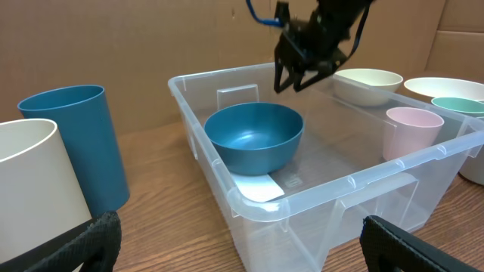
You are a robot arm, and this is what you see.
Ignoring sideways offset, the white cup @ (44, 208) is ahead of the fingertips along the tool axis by 3.4in.
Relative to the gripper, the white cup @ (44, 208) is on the left.
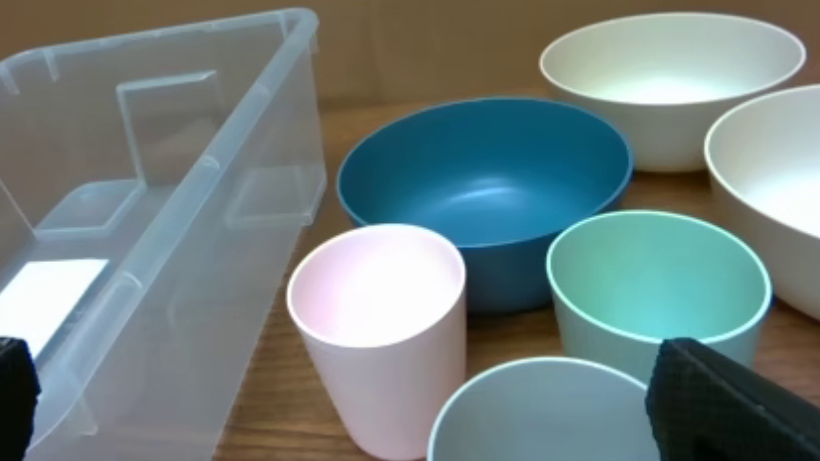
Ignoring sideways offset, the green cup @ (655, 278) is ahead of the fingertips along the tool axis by 6.2in.
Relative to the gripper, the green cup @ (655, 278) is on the right.
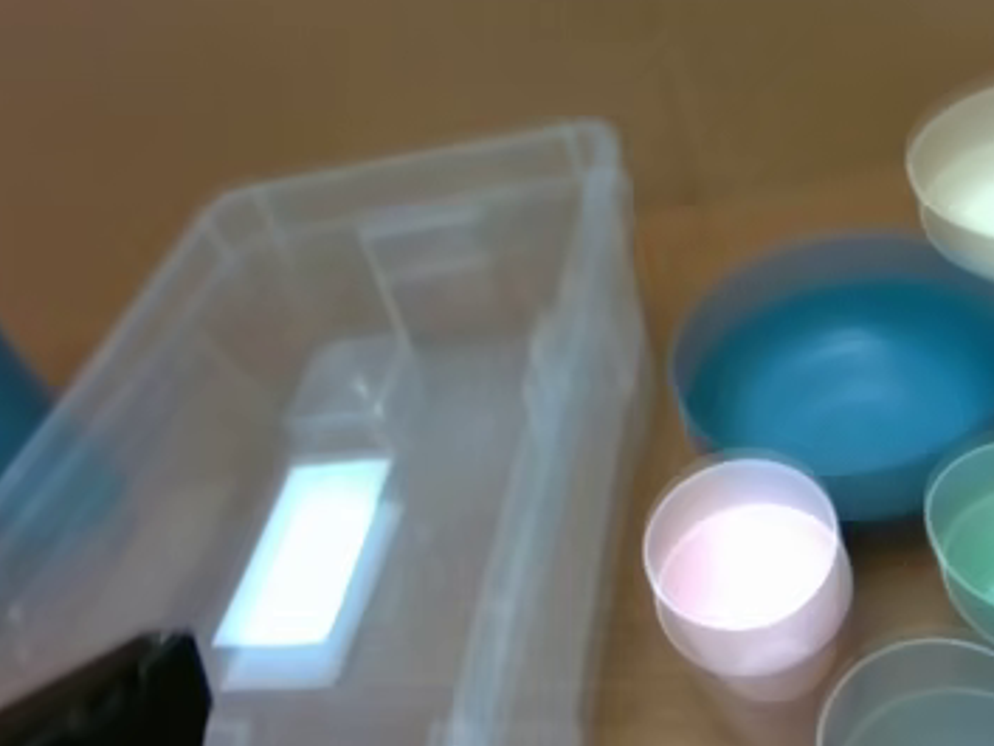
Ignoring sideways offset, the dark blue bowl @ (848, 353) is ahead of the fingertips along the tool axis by 15.7in.
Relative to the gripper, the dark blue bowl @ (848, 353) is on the right.
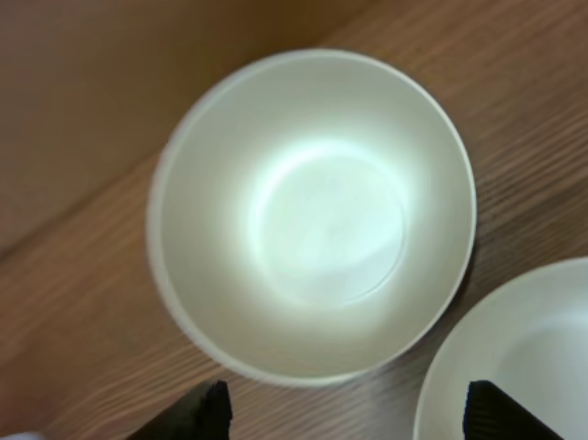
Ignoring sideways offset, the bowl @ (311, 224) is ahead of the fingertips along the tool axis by 7.6in.
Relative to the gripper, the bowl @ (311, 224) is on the left.
